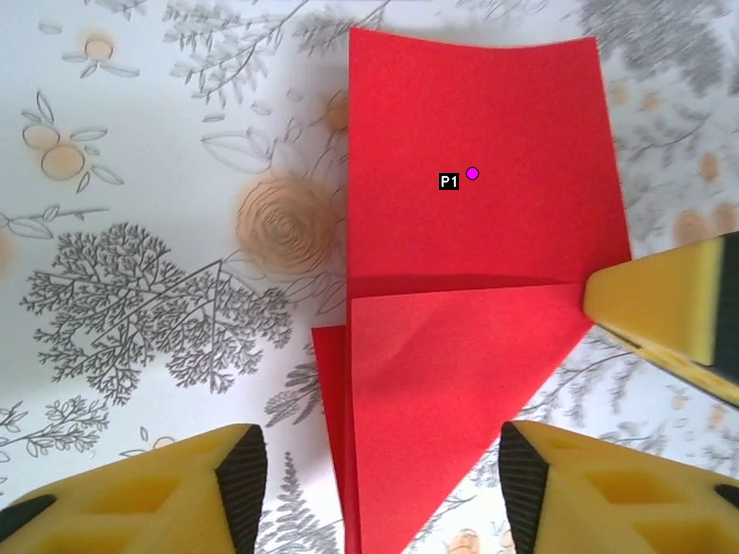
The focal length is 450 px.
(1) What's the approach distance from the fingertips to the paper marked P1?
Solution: approx. 9.4 cm
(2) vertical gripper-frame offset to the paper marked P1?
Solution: 3.5 cm up
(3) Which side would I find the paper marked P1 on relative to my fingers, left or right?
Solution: right
